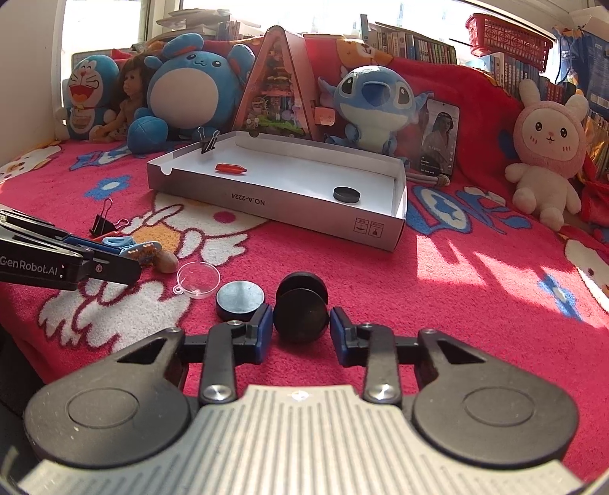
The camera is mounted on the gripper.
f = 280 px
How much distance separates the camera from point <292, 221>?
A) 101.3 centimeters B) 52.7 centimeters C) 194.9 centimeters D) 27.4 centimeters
D) 27.4 centimeters
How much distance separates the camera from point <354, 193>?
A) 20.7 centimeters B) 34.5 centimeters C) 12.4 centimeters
B) 34.5 centimeters
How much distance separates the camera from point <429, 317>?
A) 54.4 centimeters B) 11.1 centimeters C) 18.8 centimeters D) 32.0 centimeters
C) 18.8 centimeters
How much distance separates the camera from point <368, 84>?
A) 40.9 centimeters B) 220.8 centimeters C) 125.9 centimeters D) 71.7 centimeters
A) 40.9 centimeters
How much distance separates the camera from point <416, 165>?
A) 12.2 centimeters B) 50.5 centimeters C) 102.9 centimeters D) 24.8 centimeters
B) 50.5 centimeters
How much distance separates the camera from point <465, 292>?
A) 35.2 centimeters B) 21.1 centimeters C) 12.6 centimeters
B) 21.1 centimeters
